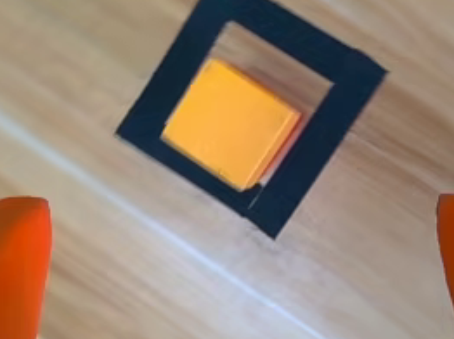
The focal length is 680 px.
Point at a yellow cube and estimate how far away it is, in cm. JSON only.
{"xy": [231, 125], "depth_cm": 27.1}
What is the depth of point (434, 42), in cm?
33.1
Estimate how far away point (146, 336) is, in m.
0.367
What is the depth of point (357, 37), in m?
0.338
